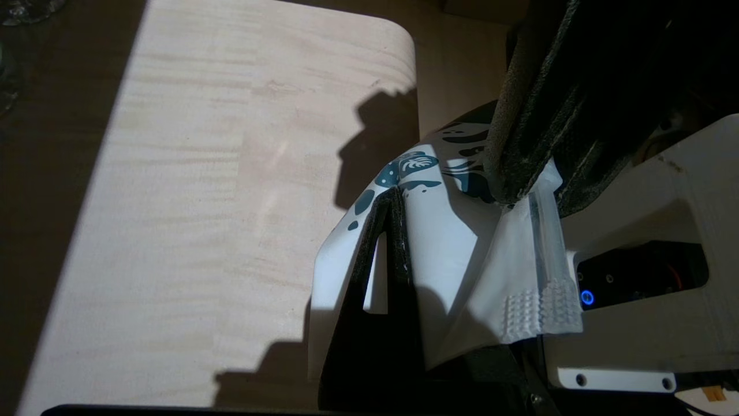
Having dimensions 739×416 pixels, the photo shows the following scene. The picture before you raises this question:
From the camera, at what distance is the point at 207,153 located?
0.787 ft

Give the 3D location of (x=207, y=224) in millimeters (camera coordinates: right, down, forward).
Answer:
(-97, 7, 224)

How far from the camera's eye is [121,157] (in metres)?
0.227

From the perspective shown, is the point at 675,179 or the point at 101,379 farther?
the point at 675,179

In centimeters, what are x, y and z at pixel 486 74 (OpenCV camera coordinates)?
(42.2, -50.1, 135.6)

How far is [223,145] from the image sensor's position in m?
0.244

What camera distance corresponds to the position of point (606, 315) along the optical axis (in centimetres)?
32.3

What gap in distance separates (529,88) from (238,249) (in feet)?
0.623

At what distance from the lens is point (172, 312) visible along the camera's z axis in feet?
0.663

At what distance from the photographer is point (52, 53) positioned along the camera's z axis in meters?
0.243

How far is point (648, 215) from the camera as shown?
0.290 m

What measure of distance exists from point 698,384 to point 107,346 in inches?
20.08

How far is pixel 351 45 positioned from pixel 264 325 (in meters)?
0.219

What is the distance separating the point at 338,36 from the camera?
298 mm

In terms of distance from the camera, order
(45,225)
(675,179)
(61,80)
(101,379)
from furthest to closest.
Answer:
(675,179) > (61,80) > (45,225) > (101,379)

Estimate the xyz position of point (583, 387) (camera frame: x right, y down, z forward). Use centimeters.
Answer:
(21.5, 17.5, 37.4)

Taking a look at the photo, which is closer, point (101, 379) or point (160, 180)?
point (101, 379)

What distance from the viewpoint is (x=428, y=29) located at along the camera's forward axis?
1.356m

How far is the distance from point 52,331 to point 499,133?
230 mm

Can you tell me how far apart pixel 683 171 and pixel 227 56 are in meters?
0.333

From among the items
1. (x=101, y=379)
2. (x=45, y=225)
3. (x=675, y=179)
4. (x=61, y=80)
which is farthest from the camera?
(x=675, y=179)

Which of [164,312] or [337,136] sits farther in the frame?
[337,136]
